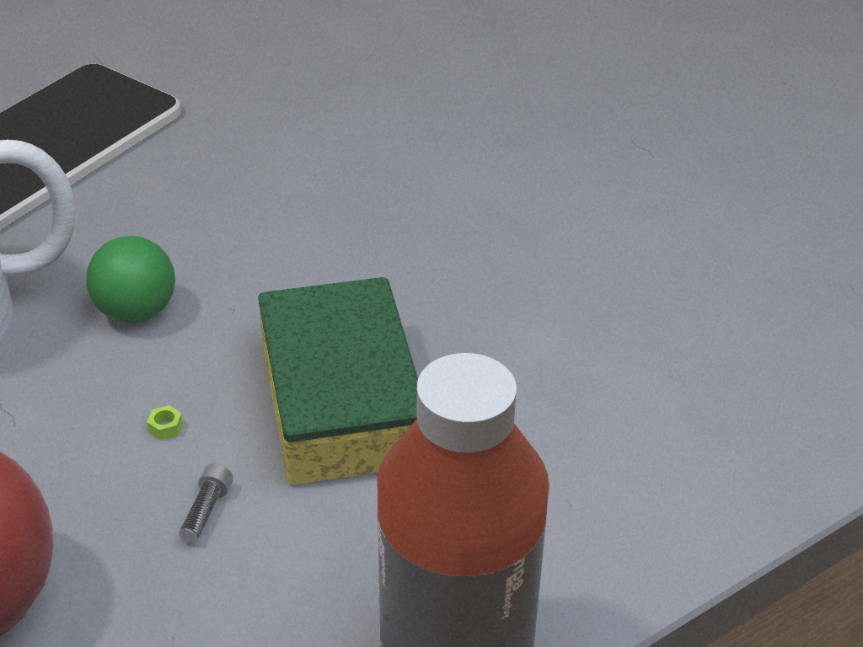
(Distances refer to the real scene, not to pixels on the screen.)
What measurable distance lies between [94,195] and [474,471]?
372 mm

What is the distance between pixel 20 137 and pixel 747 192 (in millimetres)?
385

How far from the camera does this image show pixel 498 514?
434 millimetres

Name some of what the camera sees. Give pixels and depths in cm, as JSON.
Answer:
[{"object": "bottle", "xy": [461, 515], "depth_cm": 43.2}, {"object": "bolt", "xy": [206, 499], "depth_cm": 56.2}]

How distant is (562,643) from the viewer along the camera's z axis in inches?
20.62

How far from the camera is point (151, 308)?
639mm

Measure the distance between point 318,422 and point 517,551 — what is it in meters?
0.14

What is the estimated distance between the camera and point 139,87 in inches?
31.29

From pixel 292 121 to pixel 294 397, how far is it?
0.25 meters

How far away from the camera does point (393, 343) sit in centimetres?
60.0

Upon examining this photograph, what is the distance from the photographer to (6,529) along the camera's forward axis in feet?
1.59

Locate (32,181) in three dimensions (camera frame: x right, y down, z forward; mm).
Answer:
(-204, -73, 725)

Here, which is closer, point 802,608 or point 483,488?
point 483,488

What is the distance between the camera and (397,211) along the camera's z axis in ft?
2.37

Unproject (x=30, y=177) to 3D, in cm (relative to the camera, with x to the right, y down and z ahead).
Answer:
(-20.6, -7.5, 72.8)

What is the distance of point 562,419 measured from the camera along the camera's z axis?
0.61m

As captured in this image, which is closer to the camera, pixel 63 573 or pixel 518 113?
pixel 63 573

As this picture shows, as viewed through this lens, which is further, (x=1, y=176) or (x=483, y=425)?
(x=1, y=176)
